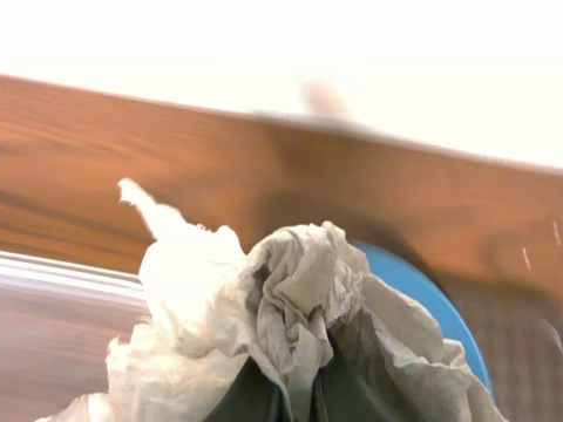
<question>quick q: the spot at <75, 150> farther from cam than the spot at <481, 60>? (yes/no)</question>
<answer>Yes.</answer>
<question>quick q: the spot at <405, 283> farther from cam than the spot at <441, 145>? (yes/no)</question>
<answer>No.</answer>
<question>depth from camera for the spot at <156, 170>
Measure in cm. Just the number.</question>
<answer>33.5</answer>
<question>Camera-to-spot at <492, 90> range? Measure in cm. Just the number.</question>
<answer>29.6</answer>
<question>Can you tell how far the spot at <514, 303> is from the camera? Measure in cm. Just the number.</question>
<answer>30.5</answer>
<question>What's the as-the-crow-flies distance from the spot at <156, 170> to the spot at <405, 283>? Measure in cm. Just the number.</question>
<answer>22.4</answer>
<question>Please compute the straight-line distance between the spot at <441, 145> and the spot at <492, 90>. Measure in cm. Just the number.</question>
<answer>7.2</answer>
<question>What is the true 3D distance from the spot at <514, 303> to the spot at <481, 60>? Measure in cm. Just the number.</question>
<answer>19.4</answer>
